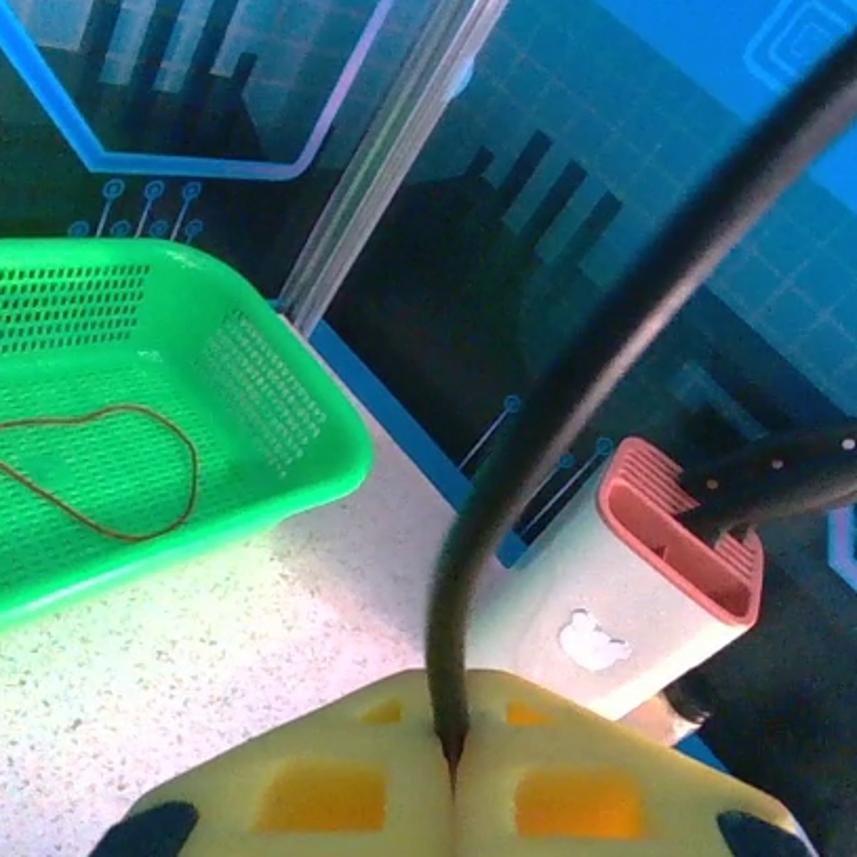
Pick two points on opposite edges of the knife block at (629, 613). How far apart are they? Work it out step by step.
Physical size ~ 12.9 cm
Edge pixels: (543, 533), (688, 668)
Size in pixels = sqrt((688 - 543)**2 + (668 - 533)**2) = 198 px
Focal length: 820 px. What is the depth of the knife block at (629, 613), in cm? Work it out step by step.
Depth = focal length * physical size / size in pixels = 820 * 12.9 / 198 = 53.4 cm
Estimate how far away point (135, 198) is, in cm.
64.6
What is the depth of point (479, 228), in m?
0.770
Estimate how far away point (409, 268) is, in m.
0.827
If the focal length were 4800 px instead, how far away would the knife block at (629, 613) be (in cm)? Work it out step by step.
Depth = focal length * physical size / size in pixels = 4800 * 12.9 / 198 = 312.7 cm
